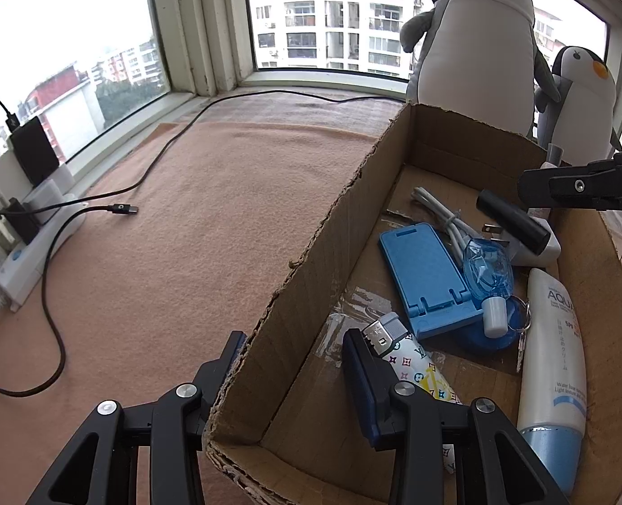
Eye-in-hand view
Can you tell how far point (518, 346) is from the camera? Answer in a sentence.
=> It's 4.6 in away.
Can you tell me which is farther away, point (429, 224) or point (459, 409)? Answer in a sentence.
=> The more distant is point (429, 224).
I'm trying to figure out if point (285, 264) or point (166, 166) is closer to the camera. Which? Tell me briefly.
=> Point (285, 264), it seems.
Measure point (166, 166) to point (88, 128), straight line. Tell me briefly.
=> Close to 6.9 in.
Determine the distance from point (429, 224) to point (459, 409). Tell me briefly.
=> Approximately 4.8 in.
